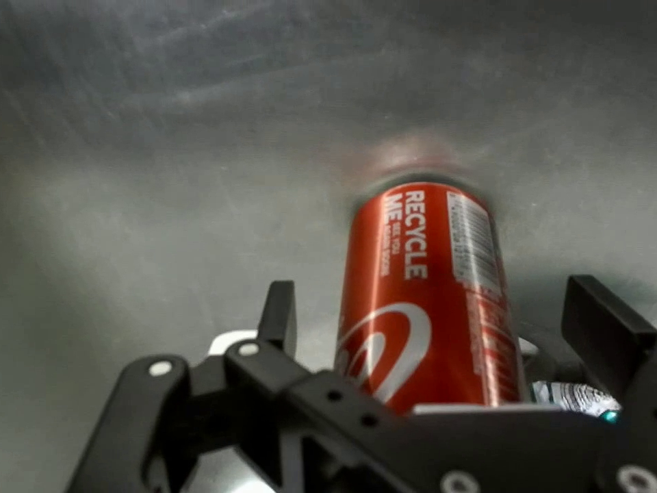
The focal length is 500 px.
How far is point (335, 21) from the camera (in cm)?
14.6
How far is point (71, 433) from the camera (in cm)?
20.6
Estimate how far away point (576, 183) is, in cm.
17.6
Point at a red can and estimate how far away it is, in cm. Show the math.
Pixel: (426, 274)
Endpoints: (341, 303), (506, 288)
Span in pixels = √((506 − 341)² + (303 − 288)²) = 166 px
Actual span ≈ 5.1 cm
Depth = focal length × actual span / span in pixels = 500 × 5.1 / 166 = 15.4 cm
